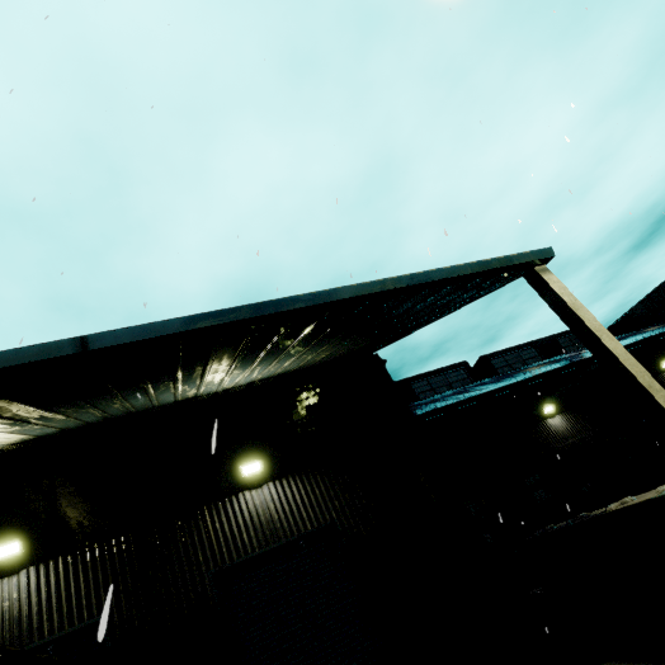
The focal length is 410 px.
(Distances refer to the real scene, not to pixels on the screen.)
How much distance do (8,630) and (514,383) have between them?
13.6 metres

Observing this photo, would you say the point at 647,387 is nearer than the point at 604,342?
Yes

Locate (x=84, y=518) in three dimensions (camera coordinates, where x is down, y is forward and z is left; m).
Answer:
(3.97, 8.17, 5.30)

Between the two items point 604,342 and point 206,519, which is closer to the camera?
point 604,342

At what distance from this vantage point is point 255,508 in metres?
9.06

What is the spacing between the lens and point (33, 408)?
5321 millimetres

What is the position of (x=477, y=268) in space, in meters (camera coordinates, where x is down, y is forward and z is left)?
(-0.91, 6.07, -2.09)

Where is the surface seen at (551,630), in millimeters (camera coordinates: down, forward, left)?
(5987, 8034, -4394)

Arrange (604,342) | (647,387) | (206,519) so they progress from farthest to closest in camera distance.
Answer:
(206,519) → (604,342) → (647,387)

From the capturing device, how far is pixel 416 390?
2348 centimetres

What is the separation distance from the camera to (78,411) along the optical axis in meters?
6.63

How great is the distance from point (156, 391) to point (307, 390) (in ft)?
16.2

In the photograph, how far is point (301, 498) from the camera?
9.43 m

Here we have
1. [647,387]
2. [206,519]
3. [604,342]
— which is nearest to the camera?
[647,387]

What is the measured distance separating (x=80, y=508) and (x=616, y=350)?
10.3 m

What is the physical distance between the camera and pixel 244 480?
9.39 m

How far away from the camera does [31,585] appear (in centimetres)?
726

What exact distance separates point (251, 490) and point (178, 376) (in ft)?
14.1

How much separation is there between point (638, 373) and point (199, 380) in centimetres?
674

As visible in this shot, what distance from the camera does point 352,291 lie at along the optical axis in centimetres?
523

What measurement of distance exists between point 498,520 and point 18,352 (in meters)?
17.6

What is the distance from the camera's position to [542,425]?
65.1 feet
